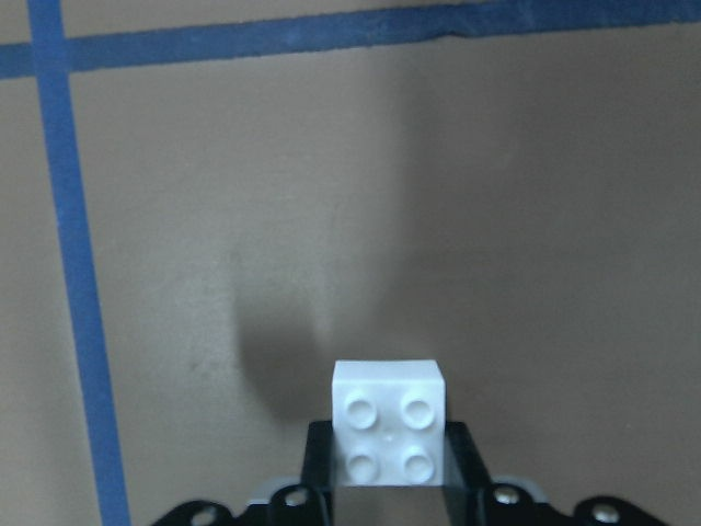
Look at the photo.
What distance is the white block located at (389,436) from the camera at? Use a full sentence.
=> From the viewpoint of this photo, the white block located at (389,436) is 145 millimetres away.
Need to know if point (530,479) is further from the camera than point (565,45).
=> no
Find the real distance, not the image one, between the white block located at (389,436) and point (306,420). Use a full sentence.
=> The vector from the white block located at (389,436) to point (306,420) has a length of 35 millimetres.
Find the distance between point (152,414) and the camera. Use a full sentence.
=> The camera sees point (152,414) at a depth of 169 millimetres.
